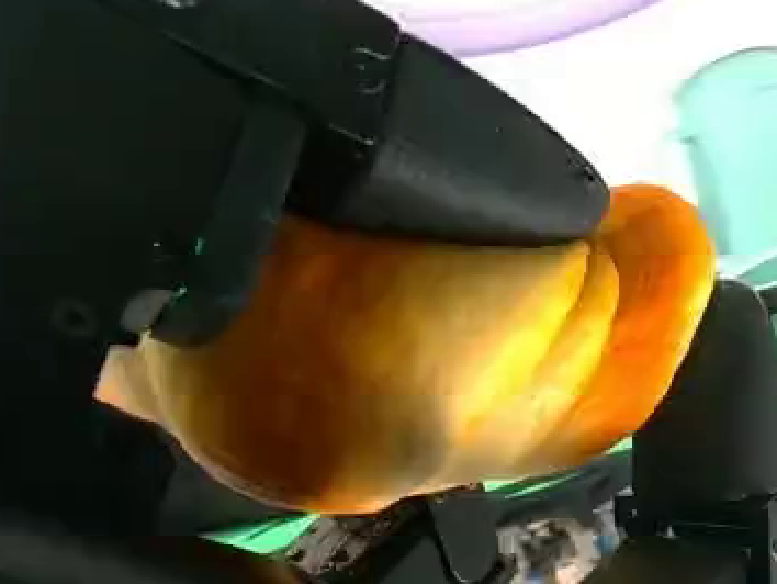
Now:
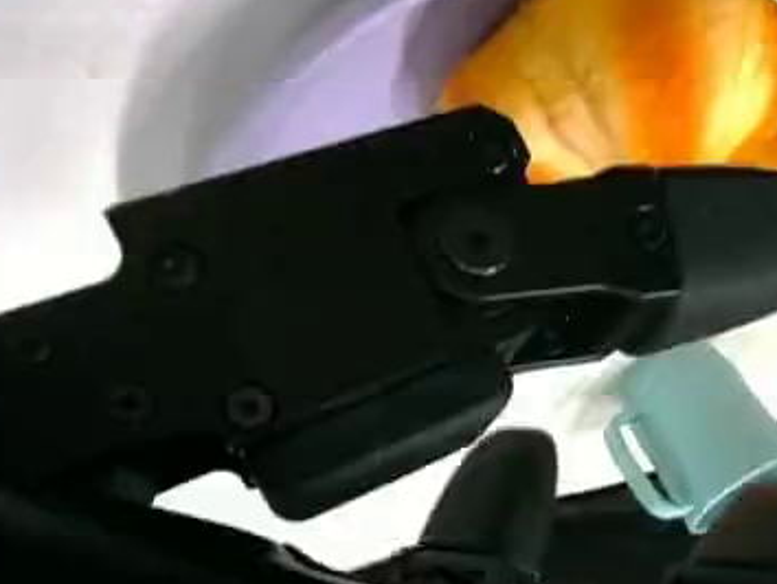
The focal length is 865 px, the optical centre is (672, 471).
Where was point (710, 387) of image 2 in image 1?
out of view
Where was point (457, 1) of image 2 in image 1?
out of view
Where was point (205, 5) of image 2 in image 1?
out of view
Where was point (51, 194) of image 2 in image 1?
out of view
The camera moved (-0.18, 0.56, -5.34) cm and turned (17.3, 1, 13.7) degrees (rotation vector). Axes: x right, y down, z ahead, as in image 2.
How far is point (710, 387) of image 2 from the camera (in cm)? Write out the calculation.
Match in image 1: out of view, so can't triangulate
Depth ≈ 48.0 cm
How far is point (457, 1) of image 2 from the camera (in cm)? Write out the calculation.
Match in image 1: out of view, so can't triangulate
Depth ≈ 22.2 cm
